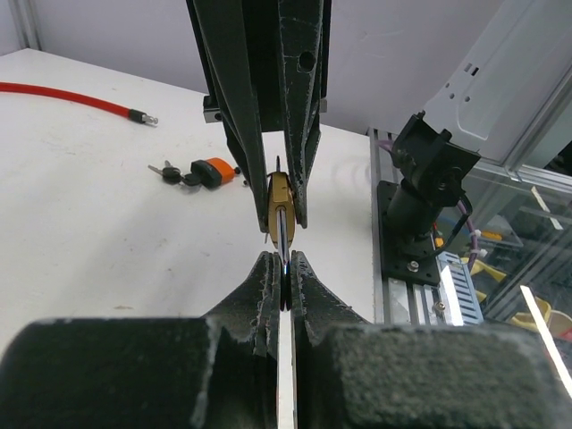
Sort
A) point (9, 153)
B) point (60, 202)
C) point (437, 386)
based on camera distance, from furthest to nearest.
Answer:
point (9, 153)
point (60, 202)
point (437, 386)

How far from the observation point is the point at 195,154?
20.36 inches

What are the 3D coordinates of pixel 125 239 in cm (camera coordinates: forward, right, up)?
(37.1, -17.1, -2.2)

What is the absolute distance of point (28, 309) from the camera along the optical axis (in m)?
0.29

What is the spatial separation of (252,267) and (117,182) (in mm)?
378

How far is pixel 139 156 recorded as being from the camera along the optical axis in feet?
1.59

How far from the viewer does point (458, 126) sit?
360 millimetres

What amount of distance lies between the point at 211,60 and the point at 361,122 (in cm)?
59.8

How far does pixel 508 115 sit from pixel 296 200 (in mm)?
656

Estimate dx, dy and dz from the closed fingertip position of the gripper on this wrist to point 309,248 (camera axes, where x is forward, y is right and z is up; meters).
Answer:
(0.266, 0.027, -0.018)

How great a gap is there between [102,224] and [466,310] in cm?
41.5

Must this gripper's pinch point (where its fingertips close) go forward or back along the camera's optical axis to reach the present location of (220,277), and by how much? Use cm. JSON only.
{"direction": "forward", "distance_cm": 20.8}

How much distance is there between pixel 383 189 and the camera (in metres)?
0.53

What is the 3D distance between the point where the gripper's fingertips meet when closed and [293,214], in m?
0.03

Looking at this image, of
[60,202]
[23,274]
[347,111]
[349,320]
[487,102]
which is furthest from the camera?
[347,111]

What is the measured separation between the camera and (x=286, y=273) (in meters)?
0.14

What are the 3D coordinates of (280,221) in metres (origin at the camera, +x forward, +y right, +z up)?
(0.159, -0.003, -0.001)

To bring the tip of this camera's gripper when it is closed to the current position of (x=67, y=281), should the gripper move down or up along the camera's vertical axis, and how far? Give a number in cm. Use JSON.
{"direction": "down", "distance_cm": 4.1}

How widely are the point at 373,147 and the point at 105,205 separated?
0.46m

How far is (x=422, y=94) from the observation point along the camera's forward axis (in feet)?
2.19

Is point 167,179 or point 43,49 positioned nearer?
point 167,179

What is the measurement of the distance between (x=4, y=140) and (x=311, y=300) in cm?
53.7

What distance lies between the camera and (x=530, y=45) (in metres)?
0.32

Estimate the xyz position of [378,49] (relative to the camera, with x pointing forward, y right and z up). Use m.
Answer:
(0.629, 0.167, 0.305)

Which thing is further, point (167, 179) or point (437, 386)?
point (167, 179)

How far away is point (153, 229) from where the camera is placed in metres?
0.39
